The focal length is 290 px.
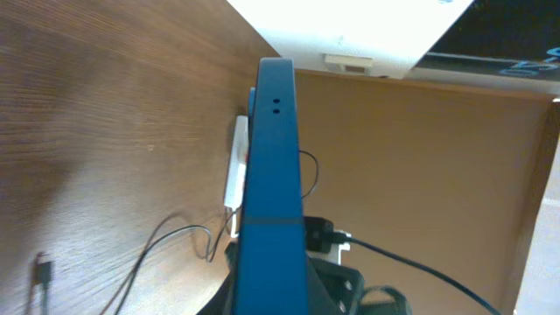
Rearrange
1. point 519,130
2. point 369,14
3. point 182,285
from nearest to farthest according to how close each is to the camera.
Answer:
point 369,14
point 182,285
point 519,130

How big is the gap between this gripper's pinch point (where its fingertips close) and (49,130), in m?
0.257

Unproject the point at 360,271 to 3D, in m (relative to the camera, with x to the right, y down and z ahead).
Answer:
(0.267, 0.379, 0.942)

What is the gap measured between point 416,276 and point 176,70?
908 mm

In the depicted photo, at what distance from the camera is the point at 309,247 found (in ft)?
1.157

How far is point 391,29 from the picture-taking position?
496mm

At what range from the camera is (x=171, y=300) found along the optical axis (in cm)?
48.7

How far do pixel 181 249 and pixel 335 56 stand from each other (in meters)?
0.567

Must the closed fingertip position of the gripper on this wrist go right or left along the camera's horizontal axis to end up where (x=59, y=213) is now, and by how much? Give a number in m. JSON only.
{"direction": "left", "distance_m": 0.209}

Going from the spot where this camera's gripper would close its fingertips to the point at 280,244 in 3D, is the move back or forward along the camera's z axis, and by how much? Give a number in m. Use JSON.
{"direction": "back", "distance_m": 0.026}

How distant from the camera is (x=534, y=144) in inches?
30.66

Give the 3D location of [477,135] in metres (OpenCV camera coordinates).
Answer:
(0.571, -0.066, 0.817)

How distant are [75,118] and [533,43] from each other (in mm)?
695

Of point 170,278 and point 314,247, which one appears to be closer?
point 314,247

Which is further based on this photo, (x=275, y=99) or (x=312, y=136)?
(x=312, y=136)

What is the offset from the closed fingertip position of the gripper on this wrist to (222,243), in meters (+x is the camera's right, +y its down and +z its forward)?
(-0.135, 0.167, 0.570)

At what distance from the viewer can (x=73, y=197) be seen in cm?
27.8

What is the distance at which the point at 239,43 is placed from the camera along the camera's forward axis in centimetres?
56.6

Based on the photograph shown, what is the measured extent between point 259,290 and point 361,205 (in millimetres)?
915

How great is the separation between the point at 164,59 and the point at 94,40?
101mm

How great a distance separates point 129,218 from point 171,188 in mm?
85

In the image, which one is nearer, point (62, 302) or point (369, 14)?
point (62, 302)

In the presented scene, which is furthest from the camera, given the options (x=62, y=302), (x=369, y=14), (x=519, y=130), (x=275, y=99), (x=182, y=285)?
(x=519, y=130)

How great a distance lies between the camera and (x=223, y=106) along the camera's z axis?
548 millimetres

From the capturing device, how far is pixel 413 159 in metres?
0.871

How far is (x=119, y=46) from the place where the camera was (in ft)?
0.978

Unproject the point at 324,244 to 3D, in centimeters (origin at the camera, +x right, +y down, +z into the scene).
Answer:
(5.3, 10.5, 34.5)
